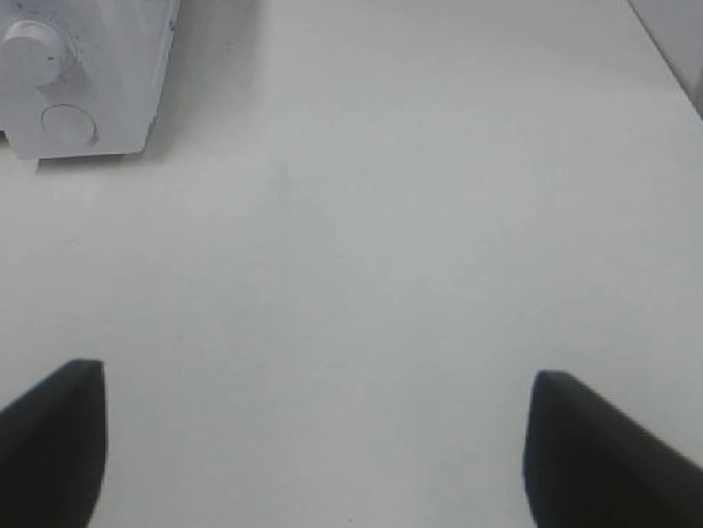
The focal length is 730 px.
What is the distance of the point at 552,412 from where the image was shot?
114 millimetres

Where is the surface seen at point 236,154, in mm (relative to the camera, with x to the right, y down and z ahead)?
(-87, -82, 544)

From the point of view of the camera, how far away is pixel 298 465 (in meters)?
0.380

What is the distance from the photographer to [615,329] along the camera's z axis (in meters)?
0.431

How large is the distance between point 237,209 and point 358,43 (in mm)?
221

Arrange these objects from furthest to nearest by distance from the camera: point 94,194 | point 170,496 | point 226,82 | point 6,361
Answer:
point 226,82, point 94,194, point 6,361, point 170,496

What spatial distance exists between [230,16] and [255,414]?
42.0 cm

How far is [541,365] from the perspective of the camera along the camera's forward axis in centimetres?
41.6

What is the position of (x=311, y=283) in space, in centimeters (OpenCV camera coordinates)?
(-2.5, 1.2, 45.9)

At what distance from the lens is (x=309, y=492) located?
1.216 feet

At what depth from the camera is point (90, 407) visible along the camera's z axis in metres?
0.108

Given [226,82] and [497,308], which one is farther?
[226,82]

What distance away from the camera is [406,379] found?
1.351ft

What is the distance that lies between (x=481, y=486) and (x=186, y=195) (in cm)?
28.0

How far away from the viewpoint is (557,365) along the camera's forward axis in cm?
41.6

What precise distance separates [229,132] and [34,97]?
0.143m

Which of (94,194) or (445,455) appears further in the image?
(94,194)

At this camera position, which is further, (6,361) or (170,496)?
(6,361)

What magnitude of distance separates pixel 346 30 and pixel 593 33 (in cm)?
21.4

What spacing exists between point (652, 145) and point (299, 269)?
27.3cm

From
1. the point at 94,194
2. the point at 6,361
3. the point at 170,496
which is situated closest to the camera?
the point at 170,496

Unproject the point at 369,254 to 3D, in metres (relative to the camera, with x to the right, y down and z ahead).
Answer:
(0.012, -0.006, 0.474)

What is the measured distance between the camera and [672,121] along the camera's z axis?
0.552 meters
